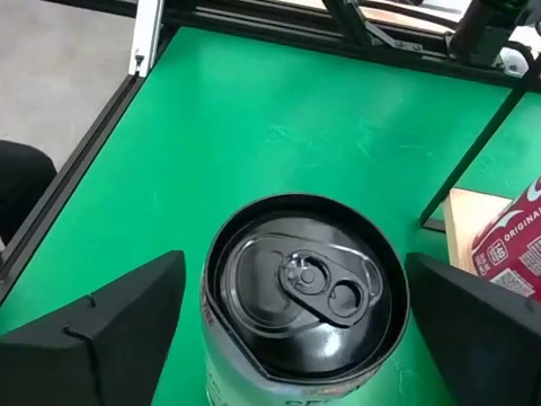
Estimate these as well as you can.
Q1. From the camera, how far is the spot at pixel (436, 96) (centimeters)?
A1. 41.4

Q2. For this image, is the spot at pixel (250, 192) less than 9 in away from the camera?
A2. Nope

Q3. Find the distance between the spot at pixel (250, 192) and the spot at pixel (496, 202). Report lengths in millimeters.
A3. 184

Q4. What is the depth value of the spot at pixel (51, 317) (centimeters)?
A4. 6.4

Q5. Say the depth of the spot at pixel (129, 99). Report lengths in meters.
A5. 0.359

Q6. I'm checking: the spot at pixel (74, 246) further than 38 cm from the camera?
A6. Nope

